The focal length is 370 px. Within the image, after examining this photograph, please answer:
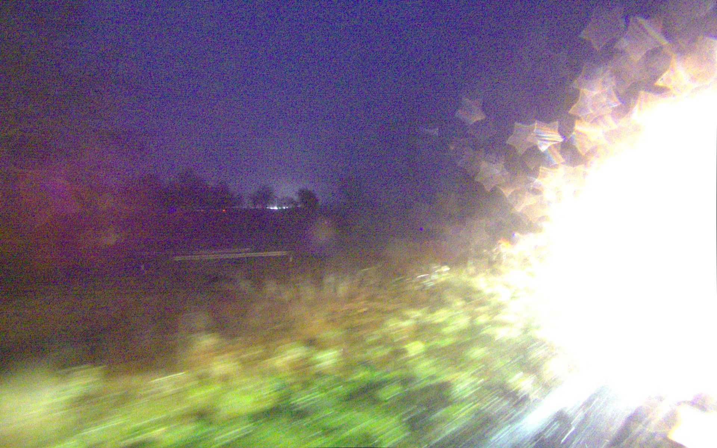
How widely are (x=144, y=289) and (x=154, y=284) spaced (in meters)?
1.69

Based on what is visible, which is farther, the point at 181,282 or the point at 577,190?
the point at 577,190

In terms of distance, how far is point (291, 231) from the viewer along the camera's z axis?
7964cm

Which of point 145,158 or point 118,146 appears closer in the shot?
point 118,146

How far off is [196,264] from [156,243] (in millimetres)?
34752

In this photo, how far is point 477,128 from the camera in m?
2.25

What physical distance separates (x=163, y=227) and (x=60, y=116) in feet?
213

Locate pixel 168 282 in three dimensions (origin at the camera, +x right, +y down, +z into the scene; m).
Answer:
(-12.47, 4.08, 24.99)

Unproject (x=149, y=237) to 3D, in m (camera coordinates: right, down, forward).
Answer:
(-39.98, 3.27, 72.50)

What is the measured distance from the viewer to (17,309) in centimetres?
1634

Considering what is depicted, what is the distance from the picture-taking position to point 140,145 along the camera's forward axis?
68.1 ft

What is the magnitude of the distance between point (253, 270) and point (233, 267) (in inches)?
73.0

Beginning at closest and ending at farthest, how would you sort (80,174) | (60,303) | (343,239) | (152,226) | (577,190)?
(60,303), (80,174), (577,190), (343,239), (152,226)

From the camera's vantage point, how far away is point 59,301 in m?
18.1

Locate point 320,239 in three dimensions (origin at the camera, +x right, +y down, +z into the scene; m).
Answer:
(-5.24, 3.01, 58.50)

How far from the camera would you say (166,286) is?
78.5 ft

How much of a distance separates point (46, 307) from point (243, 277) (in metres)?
13.4

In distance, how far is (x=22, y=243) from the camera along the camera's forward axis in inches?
877

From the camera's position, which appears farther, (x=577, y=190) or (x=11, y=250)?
(x=577, y=190)

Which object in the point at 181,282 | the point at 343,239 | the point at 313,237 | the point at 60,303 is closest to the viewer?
the point at 60,303

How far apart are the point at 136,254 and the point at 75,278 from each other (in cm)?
1262

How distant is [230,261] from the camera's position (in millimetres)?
30807

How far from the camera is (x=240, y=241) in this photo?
5493 cm
